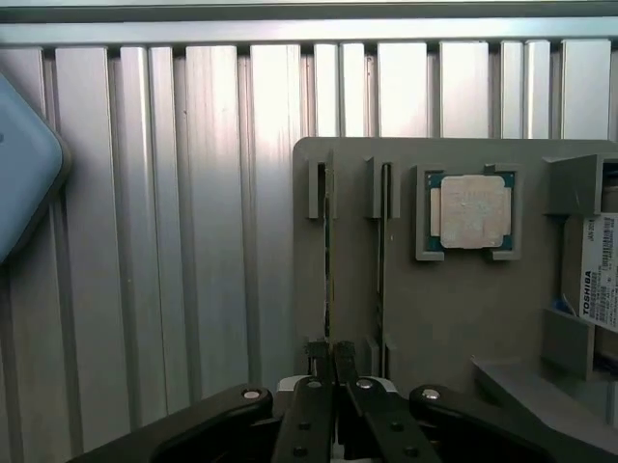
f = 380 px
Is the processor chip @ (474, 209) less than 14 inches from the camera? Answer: yes
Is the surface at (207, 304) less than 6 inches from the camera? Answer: no
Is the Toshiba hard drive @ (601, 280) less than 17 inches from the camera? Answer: yes
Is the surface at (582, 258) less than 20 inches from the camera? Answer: yes
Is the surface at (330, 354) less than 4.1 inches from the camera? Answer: no
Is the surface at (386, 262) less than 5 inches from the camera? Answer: no
